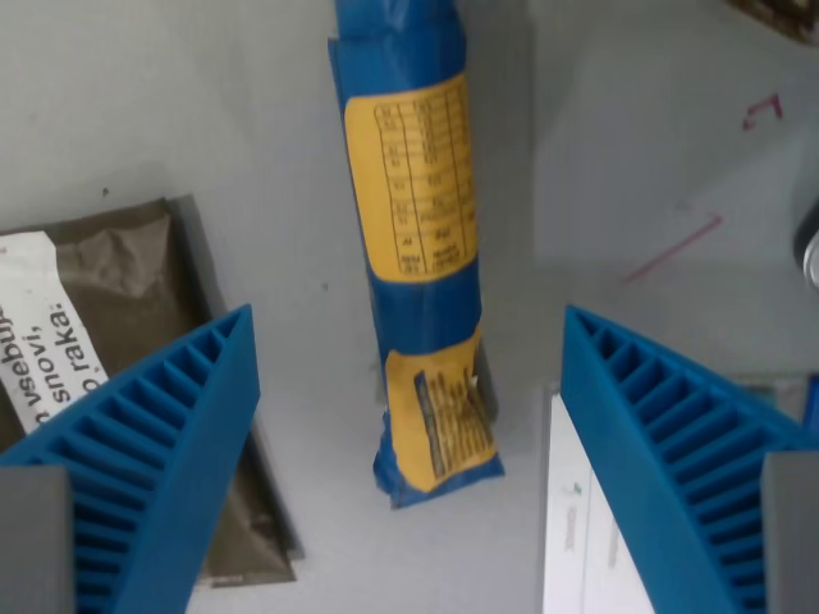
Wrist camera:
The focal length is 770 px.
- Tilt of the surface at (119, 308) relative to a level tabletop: 7°
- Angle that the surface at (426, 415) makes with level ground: 7°
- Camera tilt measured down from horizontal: 66°
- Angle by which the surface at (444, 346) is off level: 16°
